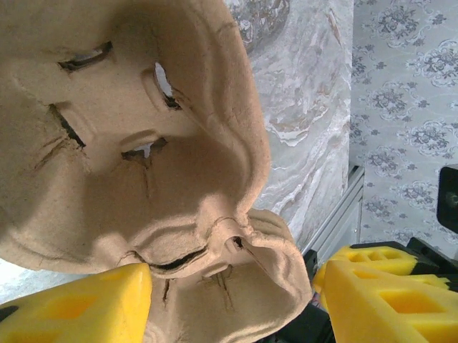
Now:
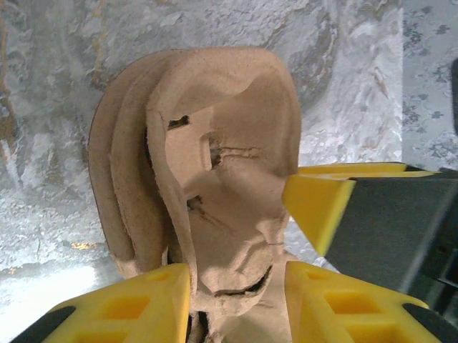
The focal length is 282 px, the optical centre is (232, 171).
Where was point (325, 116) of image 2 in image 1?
[283, 55]
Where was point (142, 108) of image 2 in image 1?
moved
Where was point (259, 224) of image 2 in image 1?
moved
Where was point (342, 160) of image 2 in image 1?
[299, 104]
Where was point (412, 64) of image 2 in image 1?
[360, 14]
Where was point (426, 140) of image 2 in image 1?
[371, 91]
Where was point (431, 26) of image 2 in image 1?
out of view
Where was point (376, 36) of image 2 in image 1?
out of view
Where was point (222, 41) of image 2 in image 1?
out of view
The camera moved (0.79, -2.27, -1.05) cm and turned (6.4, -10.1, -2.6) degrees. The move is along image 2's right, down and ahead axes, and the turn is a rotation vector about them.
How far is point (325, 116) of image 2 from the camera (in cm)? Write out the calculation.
Same point in image 1: (283, 55)
Lens distortion: small
With the camera's turn undone = (283, 55) rotated by (-6.4, 10.1, 2.6) degrees = (338, 89)
Disparity in y = 89 - 116 = -27 px
Pixels from centre = 89 - 171 = -82 px
Depth = (focal length * move down - pixels from centre * move ahead) / disparity = (282 * (-2.27) - (-82) * (-1.05)) / (-27) = (-640.14 - 86.1) / (-27) = -726.24 / (-27) = 26.9 cm
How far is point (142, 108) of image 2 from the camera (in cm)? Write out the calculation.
Same point in image 1: it moved, so can't triangulate
Depth ~ 9.2 cm
